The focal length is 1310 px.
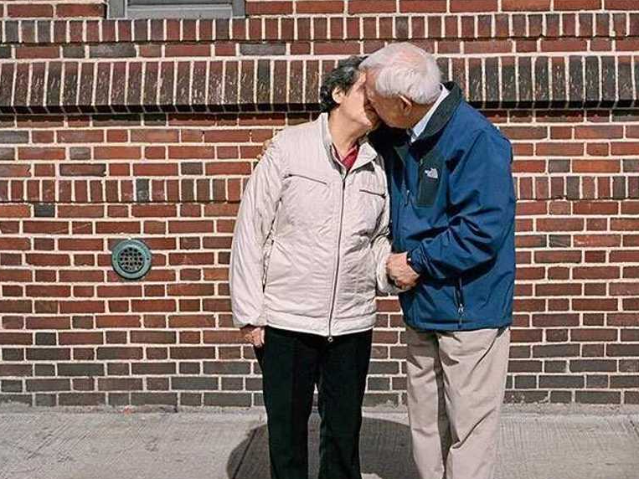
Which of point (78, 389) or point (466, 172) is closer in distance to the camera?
point (466, 172)

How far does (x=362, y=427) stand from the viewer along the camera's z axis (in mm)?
6117

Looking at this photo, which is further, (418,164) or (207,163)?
(207,163)

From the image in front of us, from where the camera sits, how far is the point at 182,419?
6.26 meters

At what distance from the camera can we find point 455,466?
442 cm

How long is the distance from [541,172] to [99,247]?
2.13 metres

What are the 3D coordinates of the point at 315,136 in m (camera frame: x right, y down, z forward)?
(-0.01, -0.35, 4.51)

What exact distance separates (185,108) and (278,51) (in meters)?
0.51

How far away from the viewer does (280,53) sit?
6181 millimetres

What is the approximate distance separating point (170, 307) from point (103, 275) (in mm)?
356

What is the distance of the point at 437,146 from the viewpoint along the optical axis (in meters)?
4.32

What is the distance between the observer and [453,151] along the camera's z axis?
14.0 ft

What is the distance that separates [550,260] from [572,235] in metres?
0.15

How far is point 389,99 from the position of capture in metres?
4.28

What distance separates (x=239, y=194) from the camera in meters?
6.24

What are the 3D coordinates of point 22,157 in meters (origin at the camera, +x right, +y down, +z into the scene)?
(-1.41, -0.39, 6.32)

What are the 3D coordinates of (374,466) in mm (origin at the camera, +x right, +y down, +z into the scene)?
(234, 963, 5531)

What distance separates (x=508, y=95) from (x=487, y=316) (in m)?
1.97

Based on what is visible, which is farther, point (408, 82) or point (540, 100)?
point (540, 100)

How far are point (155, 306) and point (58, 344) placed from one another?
0.51m

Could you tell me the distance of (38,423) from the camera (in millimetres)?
6250
